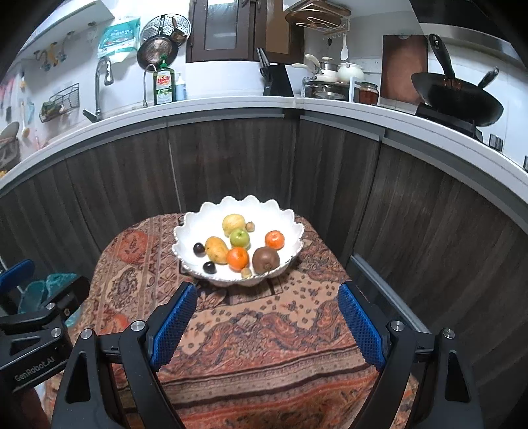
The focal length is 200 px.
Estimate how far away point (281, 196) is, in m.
0.83
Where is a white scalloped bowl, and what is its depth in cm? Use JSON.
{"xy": [200, 225], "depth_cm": 49.1}
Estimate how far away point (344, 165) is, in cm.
49.8
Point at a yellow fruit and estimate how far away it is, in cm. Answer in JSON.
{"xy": [217, 249], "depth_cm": 41.8}
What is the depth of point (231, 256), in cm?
40.0
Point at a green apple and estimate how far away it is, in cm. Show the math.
Location: (239, 239)
Edges: (229, 236), (250, 239)
Apparent size = sqrt((250 - 229)**2 + (239 - 236)**2) = 21 px
Real size ~ 4.6 cm
Depth = focal length * real size / apparent size = 200 * 4.6 / 21 = 43.8 cm
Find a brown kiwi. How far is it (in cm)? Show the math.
Location: (264, 261)
Edges: (252, 264), (277, 253)
Apparent size = sqrt((277 - 252)**2 + (264 - 253)**2) = 27 px
Real size ~ 5.3 cm
Depth = focal length * real size / apparent size = 200 * 5.3 / 27 = 39.3 cm
